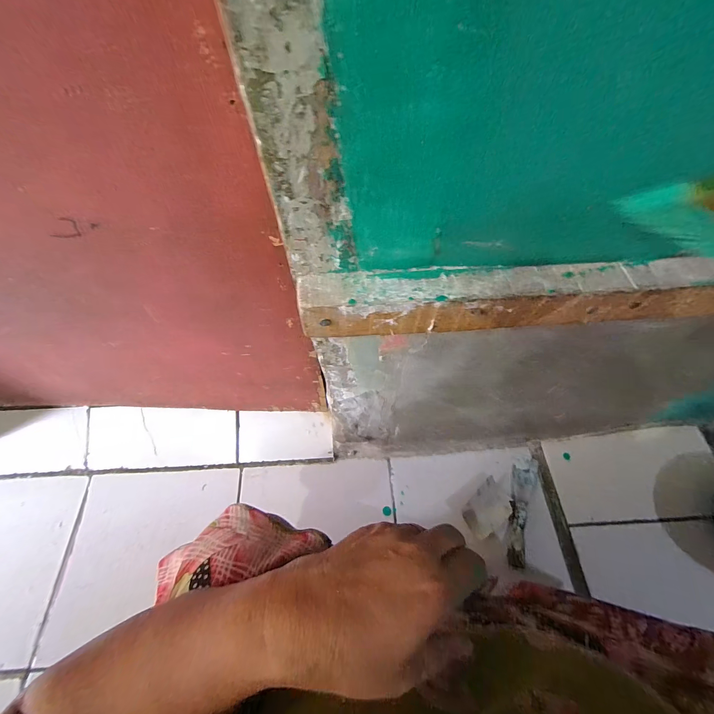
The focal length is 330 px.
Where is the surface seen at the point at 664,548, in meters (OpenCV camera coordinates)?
(0.559, 0.348, 0.601)

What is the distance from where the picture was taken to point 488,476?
662mm

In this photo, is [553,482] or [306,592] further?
[553,482]

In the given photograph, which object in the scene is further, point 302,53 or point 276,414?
point 276,414

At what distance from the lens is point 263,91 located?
5.39 inches

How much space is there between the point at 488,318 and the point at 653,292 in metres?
0.11

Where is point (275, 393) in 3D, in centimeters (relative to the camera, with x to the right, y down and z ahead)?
(-14.5, 6.5, 58.7)

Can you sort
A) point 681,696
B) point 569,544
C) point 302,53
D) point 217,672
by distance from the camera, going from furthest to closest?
point 569,544 > point 681,696 > point 217,672 > point 302,53

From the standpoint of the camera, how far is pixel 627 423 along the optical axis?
662mm

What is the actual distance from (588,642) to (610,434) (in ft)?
1.41

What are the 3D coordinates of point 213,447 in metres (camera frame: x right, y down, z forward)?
(-0.323, 0.204, 0.746)

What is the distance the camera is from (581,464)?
2.206 ft

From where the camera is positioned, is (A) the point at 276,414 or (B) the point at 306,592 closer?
(B) the point at 306,592

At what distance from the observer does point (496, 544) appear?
0.62 meters

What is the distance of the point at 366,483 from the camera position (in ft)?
2.18

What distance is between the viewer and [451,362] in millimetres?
376

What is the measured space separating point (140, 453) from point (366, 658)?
0.70 meters

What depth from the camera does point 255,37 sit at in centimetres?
12.2

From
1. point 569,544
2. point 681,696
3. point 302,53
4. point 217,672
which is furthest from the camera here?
point 569,544

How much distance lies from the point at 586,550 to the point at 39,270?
3.047ft

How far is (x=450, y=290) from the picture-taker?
226mm

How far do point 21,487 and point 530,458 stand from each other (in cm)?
105.3

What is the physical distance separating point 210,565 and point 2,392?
0.79 m
